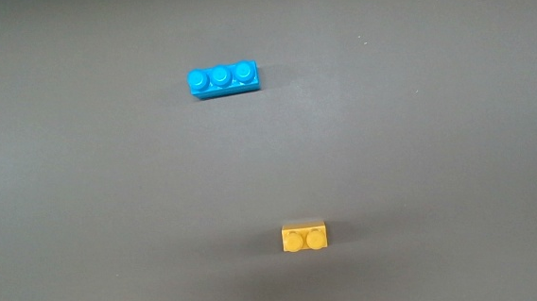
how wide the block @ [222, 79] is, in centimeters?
4.2 centimeters.
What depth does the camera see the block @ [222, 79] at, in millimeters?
491 millimeters.
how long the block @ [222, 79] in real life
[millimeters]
93 millimeters.
